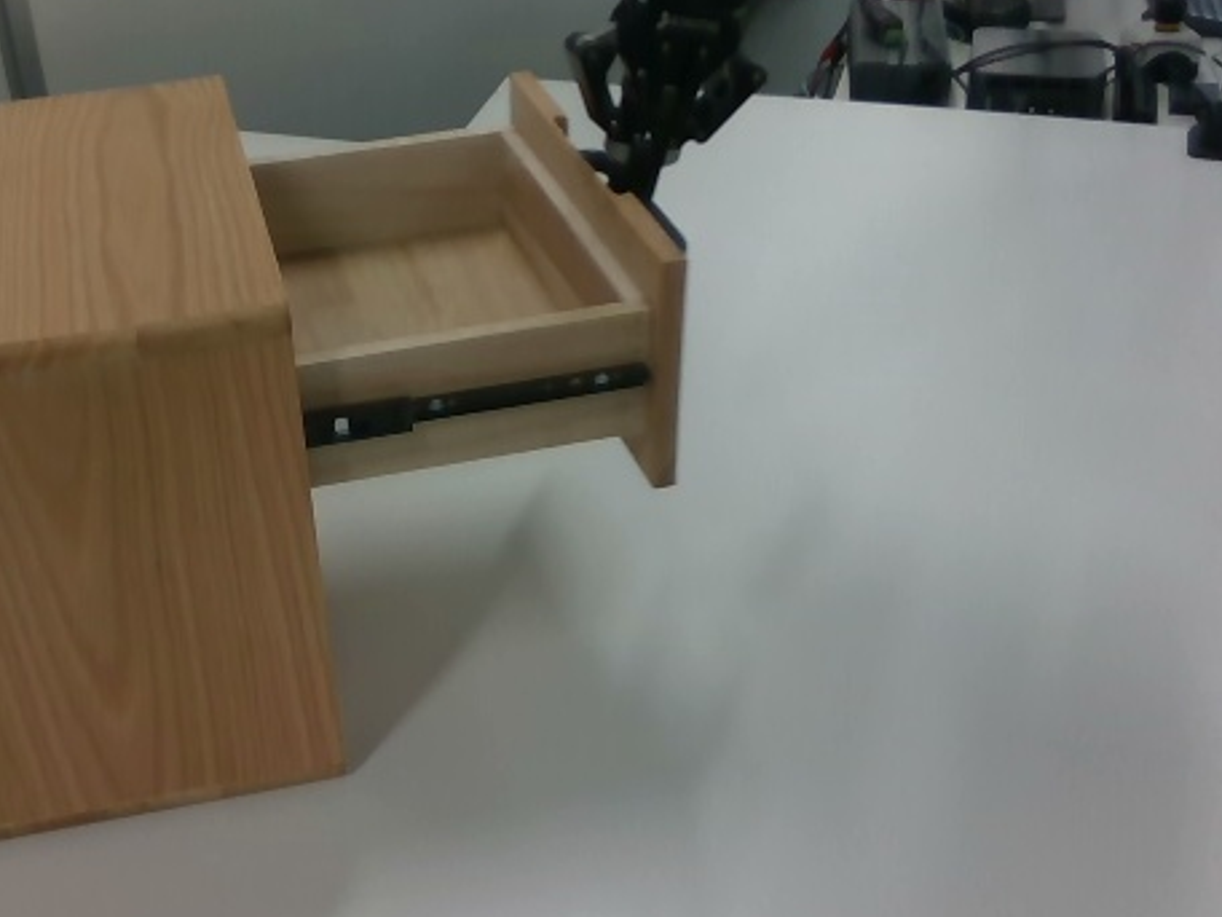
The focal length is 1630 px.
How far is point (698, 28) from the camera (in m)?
0.987
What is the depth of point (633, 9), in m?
0.971
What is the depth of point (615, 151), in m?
1.033
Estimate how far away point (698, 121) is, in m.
1.025
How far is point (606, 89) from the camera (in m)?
0.991
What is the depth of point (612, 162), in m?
1.033
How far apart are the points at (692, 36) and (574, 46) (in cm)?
7.2
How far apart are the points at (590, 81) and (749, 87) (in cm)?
10.7
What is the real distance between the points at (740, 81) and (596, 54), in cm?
10.2
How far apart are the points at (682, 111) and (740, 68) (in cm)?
4.9
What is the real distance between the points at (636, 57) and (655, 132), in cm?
6.0
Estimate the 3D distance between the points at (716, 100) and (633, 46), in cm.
7.4
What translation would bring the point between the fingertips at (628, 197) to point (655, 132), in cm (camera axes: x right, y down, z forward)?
1.4, -3.7, -1.9
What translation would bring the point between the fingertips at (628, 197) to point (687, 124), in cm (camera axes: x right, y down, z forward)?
3.4, -4.1, -2.3
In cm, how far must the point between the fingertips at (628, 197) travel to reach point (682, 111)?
6.7
